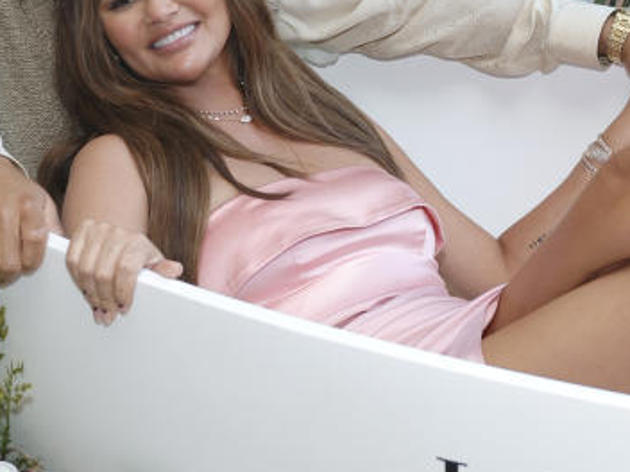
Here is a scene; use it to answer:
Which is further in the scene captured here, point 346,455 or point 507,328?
point 507,328

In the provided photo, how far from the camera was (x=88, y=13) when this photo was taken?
7.44ft

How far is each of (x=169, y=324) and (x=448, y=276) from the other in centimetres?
66

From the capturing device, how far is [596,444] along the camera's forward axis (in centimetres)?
167

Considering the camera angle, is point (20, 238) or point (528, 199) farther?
point (528, 199)

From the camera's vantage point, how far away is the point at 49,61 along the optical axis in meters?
2.39

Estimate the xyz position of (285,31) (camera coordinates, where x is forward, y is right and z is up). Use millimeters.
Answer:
(2560, -42, 296)

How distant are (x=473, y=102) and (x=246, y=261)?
66 cm

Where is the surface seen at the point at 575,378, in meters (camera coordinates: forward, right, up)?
(2.13, 0.31, -0.17)

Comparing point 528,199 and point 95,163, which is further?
point 528,199

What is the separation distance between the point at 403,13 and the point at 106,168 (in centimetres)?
58

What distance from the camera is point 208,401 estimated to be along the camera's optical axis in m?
1.88

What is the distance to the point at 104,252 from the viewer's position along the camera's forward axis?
1909 millimetres

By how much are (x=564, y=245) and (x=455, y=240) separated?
0.31 metres

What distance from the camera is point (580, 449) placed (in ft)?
5.50

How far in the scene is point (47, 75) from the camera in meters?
2.38

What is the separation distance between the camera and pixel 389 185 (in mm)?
2333

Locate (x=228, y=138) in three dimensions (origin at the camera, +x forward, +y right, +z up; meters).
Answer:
(2.30, -0.11, 0.13)

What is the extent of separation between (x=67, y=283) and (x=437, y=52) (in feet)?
2.73

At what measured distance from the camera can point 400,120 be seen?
9.12 ft

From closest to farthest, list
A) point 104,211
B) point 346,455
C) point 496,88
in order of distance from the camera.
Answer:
point 346,455, point 104,211, point 496,88

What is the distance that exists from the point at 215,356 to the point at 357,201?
49 centimetres

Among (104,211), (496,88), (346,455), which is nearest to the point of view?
(346,455)
